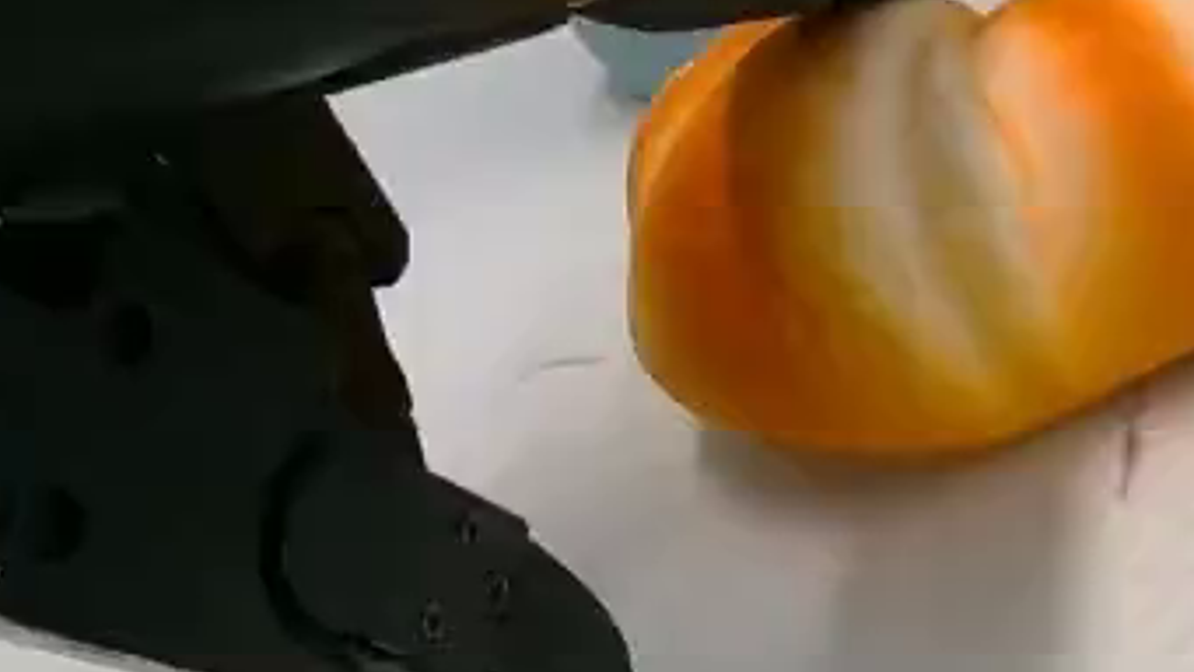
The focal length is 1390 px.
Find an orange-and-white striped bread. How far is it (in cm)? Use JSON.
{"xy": [936, 222], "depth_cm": 15.5}
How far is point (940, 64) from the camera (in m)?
0.16
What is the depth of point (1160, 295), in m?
0.16
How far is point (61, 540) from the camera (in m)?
0.09
